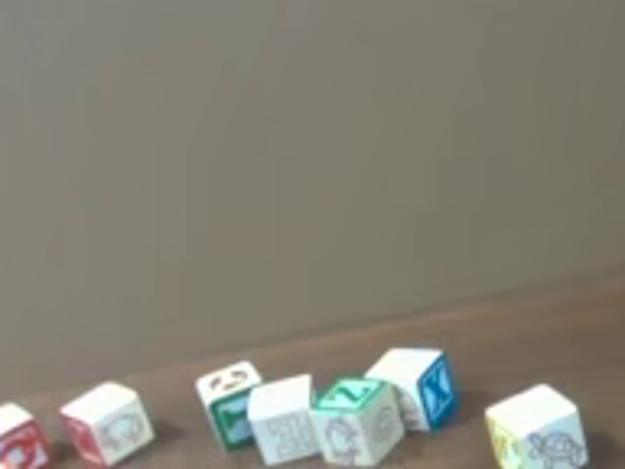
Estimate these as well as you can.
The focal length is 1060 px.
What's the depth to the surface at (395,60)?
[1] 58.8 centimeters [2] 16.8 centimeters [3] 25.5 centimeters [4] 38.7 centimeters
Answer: 1
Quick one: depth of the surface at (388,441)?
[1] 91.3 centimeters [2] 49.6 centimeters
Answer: 2
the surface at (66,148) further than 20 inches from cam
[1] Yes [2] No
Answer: 1
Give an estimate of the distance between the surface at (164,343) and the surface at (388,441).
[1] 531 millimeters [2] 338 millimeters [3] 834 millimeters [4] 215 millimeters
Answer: 4
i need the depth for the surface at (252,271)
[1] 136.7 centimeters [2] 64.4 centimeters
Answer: 2
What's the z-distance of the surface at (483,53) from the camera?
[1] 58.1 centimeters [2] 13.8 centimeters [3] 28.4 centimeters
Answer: 1
